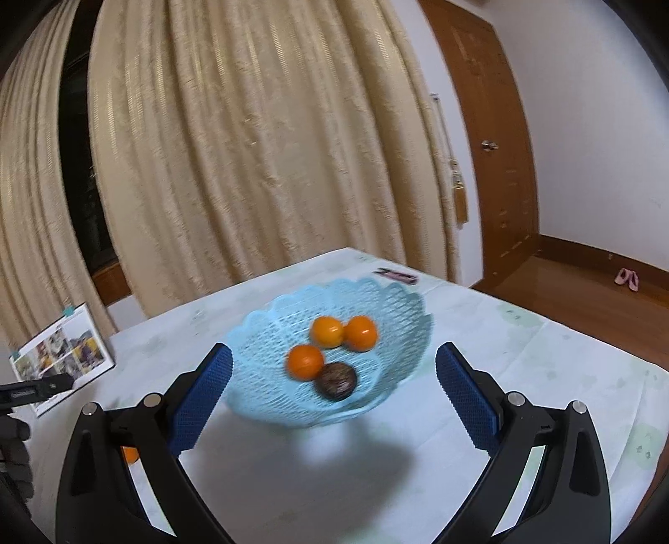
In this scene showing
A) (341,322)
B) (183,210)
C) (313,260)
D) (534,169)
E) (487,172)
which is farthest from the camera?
(534,169)

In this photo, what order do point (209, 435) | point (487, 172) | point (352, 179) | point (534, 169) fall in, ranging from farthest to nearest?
1. point (534, 169)
2. point (487, 172)
3. point (352, 179)
4. point (209, 435)

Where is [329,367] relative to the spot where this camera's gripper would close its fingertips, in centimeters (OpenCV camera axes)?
(-0.3, 4.9, 9.8)

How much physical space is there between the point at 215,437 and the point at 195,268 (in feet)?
1.763

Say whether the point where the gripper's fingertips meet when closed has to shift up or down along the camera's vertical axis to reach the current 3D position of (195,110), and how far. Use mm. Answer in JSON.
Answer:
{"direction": "up", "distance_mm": 475}

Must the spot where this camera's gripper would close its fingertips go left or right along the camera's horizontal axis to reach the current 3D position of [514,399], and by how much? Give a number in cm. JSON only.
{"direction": "right", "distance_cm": 5.7}

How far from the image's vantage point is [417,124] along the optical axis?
80.1cm

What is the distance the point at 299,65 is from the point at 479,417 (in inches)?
37.16

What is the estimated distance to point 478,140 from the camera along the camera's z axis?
117.6 centimetres

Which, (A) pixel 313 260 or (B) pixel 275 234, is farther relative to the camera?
(B) pixel 275 234

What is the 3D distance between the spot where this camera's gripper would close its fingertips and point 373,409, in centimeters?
11.2

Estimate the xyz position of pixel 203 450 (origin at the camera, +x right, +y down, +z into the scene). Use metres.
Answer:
(-0.123, 0.168, 0.181)

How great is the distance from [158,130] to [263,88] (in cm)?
37.1

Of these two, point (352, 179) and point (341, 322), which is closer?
point (341, 322)

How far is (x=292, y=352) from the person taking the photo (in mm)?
247

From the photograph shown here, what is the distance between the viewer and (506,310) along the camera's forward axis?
0.257 m

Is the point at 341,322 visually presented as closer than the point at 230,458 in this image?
No

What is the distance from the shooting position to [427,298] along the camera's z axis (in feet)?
1.124

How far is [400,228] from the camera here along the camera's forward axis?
0.950 metres

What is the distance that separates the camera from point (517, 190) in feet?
4.783

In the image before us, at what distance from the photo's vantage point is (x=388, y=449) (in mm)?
158

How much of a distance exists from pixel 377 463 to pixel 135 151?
863 millimetres

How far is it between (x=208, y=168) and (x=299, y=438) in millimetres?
644

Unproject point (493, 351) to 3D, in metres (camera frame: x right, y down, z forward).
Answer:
(0.162, 0.077, 0.211)

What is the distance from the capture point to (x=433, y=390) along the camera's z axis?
19.8cm

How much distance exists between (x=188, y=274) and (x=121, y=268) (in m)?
0.302

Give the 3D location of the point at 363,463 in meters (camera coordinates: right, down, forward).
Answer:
(0.024, 0.140, 0.152)
